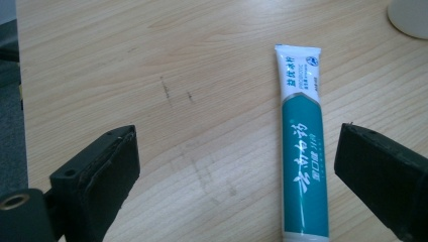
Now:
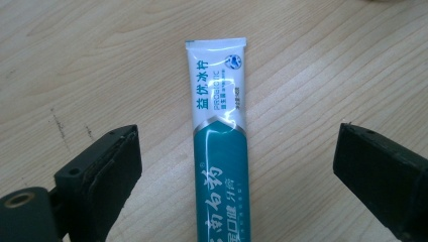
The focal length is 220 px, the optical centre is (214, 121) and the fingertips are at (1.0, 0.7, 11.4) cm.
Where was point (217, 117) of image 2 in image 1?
[302, 93]
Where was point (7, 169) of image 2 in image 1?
[119, 114]
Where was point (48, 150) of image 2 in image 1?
[155, 105]
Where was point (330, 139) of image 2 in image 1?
[385, 126]
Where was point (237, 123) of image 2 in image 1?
[316, 100]
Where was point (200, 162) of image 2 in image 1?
[290, 119]
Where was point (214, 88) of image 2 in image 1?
[299, 75]
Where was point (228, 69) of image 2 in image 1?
[309, 65]
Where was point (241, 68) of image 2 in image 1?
[318, 66]
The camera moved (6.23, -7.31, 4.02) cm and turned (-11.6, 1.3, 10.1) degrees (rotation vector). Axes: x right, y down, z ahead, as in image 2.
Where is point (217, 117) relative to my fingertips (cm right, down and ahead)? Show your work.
Match in image 1: (302, 93)
Lens distortion: small
With the camera's turn undone = (302, 93) rotated by (11.6, -1.3, -10.1) degrees = (290, 31)
Disparity in y = 31 - 117 = -86 px
Pixels from centre = 31 - 121 = -90 px
Depth = (focal length * move down - pixels from centre * move ahead) / disparity = (220 * (-7.31) - (-90) * 4.02) / (-86) = (-1608.2 - (-361.8)) / (-86) = -1246.4 / (-86) = 14.5 cm
Right of the camera = (x - centre x) * depth / focal length = (217 - 214) * 14.5 / 220 = 0.2 cm
Down from the camera = (y - centre y) * depth / focal length = (117 - 121) * 14.5 / 220 = -0.3 cm
Offset = (right, down, depth) - fingertips = (0.2, -0.3, 14.5) - (1.0, 0.7, 11.4) = (-0.8, -1.0, 3.1) cm
Between the fingers? no
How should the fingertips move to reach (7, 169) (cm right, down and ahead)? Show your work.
Match in image 1: (119, 114)
Lens distortion: small
With the camera's turn undone = (119, 114) rotated by (11.6, -1.3, -10.1) degrees = (107, 86)
Disparity in x = 107 - 7 = 100 px
Pixels from centre = 107 - 214 = -107 px
Depth = (focal length * move right - pixels from centre * move ahead) / disparity = (220 * 6.23 - (-107) * 4.02) / 100 = (1370.6 - (-430.14)) / 100 = 1800.74 / 100 = 18.0 cm
Right of the camera ≈ -17.1 cm
Down from the camera ≈ 4.0 cm
Offset = (right, down, depth) - fingertips = (-17.1, 4.0, 18.0) - (1.0, 0.7, 11.4) = (-18.1, 3.3, 6.6) cm
Between the fingers? no
